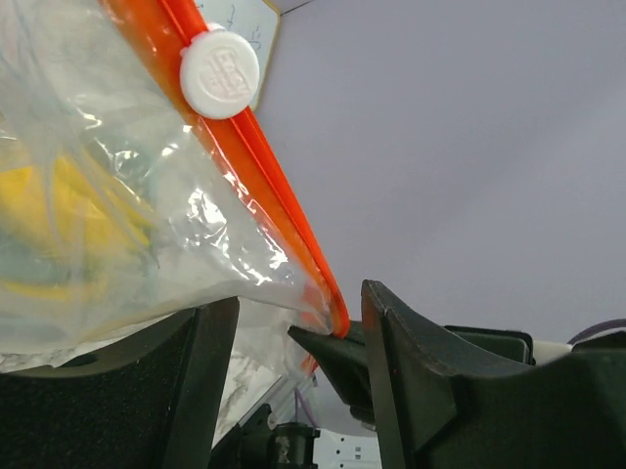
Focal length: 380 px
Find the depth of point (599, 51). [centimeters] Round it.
Roughly 61 cm
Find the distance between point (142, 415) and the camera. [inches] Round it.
Roughly 3 in
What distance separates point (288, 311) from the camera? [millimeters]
Roughly 200 mm
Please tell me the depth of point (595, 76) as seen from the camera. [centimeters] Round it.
Roughly 62 cm
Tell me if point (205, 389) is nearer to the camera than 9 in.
Yes
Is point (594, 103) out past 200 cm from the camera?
No
